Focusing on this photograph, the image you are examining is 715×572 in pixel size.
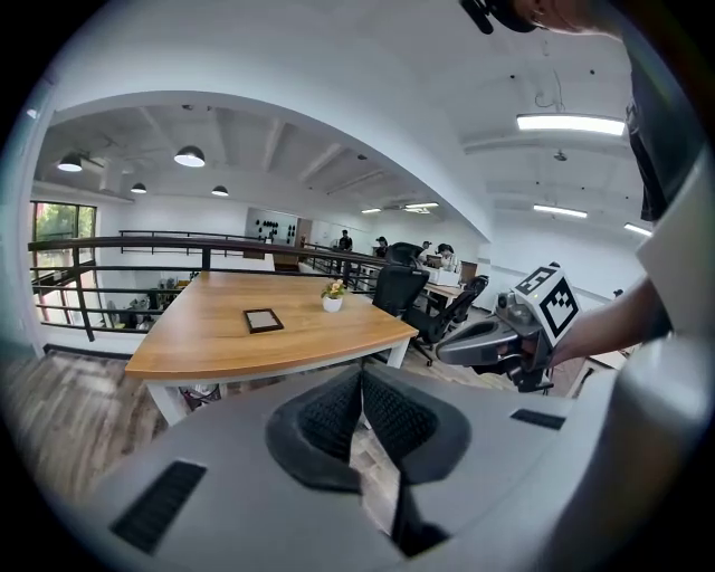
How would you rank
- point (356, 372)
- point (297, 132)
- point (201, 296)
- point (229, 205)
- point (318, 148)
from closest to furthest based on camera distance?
1. point (356, 372)
2. point (201, 296)
3. point (297, 132)
4. point (318, 148)
5. point (229, 205)

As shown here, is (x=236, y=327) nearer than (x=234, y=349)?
No

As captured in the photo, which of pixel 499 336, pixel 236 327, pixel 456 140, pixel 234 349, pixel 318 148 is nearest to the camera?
pixel 499 336

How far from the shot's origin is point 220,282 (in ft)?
2.712

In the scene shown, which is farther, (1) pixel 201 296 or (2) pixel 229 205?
(2) pixel 229 205

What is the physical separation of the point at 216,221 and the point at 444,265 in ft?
21.063

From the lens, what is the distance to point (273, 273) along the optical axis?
4.253ft

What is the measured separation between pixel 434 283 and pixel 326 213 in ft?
13.643

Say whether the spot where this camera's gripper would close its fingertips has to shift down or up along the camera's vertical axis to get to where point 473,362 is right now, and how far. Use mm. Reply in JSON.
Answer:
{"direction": "down", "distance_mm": 45}

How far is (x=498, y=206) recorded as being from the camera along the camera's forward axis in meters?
3.833

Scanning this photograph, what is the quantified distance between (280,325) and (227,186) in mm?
5853

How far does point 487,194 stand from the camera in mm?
3473

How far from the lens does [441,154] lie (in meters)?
2.173

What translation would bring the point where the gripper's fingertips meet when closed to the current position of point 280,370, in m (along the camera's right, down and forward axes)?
(-0.212, 0.176, 0.286)

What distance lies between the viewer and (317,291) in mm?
1073

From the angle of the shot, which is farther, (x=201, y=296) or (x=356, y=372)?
(x=201, y=296)

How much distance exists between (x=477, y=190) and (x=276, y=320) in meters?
4.591

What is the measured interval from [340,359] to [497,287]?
5474mm

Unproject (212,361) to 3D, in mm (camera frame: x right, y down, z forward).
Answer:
(-347, 186, 309)

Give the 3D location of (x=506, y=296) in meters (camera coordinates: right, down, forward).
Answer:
(0.207, 0.018, 0.189)

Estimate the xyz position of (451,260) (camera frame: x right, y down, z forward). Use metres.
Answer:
(1.733, -0.427, 2.855)

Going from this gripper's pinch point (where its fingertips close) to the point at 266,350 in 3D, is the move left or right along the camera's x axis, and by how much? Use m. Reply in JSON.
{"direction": "left", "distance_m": 0.261}

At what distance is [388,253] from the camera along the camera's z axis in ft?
3.709

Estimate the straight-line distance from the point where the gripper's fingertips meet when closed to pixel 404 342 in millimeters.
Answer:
706

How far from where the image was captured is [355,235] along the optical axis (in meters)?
5.383

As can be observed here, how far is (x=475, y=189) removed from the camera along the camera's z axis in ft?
10.015

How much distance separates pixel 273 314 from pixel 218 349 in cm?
26.2
